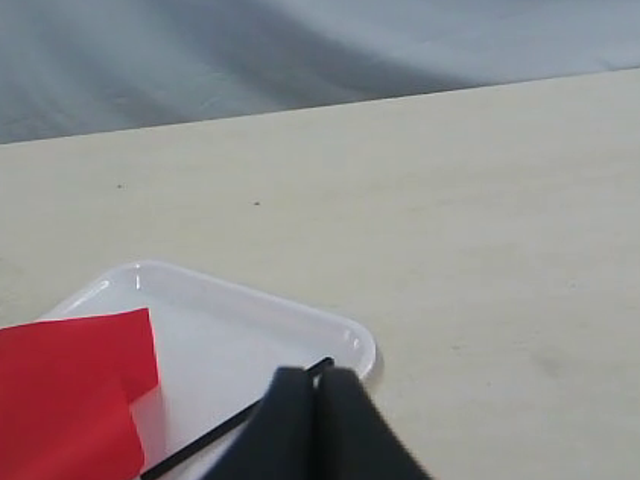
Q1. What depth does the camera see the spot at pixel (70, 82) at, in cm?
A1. 120.4 centimeters

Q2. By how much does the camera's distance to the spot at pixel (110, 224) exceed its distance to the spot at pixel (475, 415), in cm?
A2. 19.7 centimeters

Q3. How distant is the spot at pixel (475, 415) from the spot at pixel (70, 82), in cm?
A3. 102.1 centimeters

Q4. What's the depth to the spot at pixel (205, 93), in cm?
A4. 120.9 centimeters

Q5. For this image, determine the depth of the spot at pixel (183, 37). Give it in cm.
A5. 116.3 centimeters

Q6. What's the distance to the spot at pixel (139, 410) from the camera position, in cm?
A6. 39.5 centimeters

